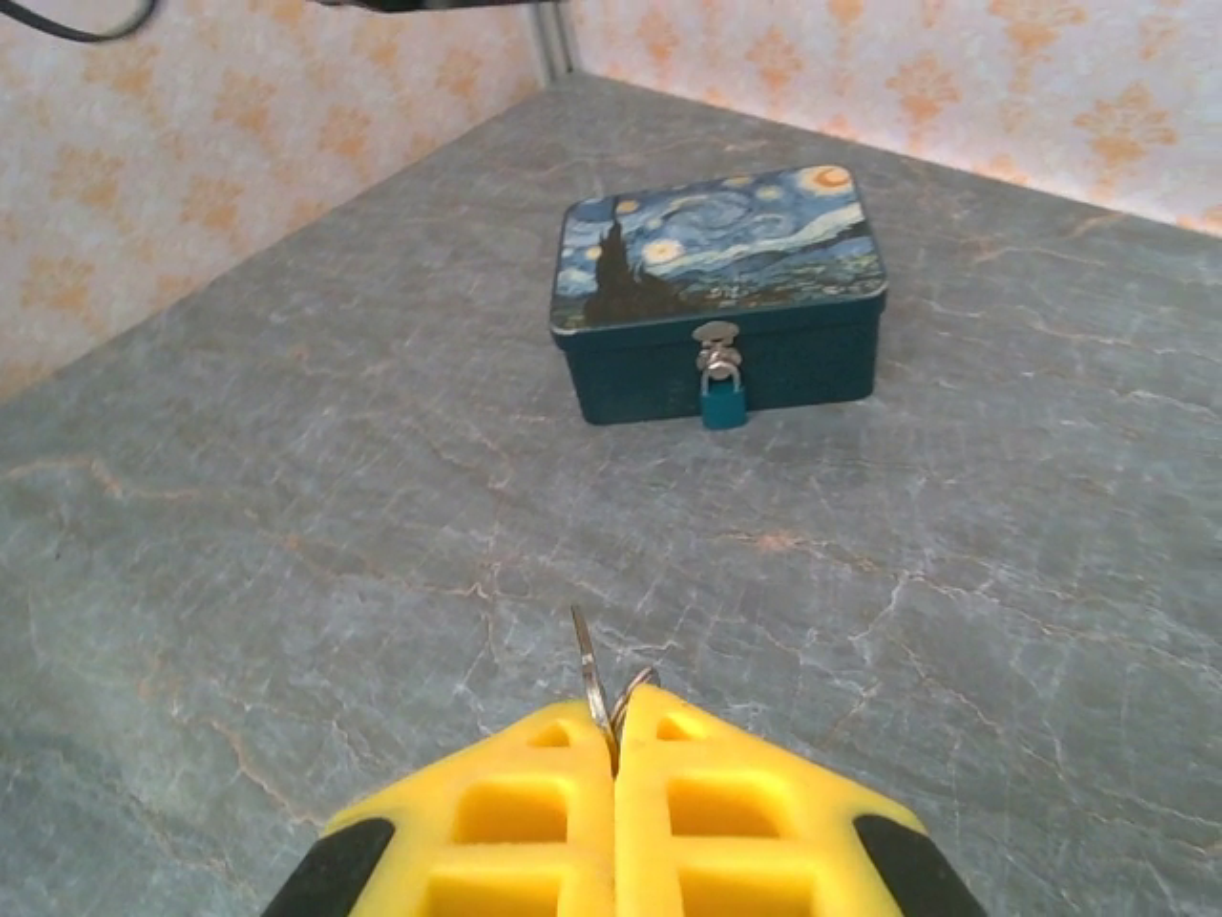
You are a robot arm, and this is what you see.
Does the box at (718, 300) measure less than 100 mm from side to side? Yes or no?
No
